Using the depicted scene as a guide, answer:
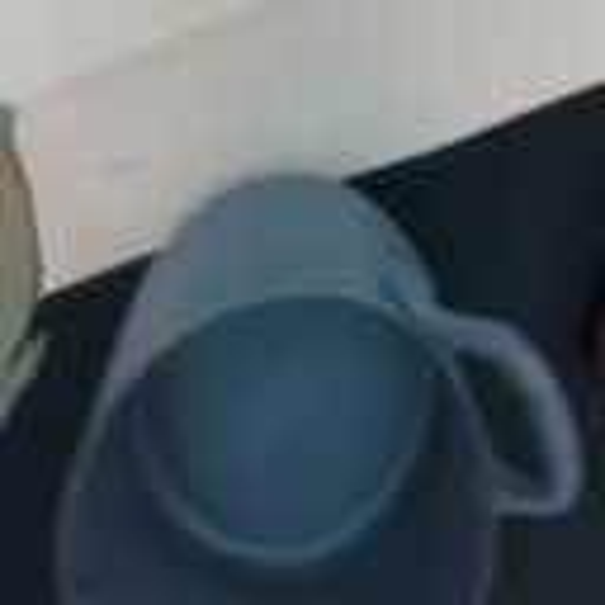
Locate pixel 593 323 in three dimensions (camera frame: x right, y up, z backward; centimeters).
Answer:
(10.3, -0.4, -20.5)

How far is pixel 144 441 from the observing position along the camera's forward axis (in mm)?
219

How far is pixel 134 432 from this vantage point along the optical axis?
215 millimetres

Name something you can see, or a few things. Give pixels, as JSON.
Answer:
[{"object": "looped handle", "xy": [517, 404]}, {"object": "grey pot", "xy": [309, 389]}]

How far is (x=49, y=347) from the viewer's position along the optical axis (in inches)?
8.20

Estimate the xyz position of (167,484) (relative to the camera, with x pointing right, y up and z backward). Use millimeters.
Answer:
(-52, -51, -224)

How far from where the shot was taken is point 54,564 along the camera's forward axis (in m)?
0.237

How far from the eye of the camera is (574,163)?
0.191m

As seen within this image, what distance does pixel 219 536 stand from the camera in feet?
0.762

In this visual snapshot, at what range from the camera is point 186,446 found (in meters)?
0.223

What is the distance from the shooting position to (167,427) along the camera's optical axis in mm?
220
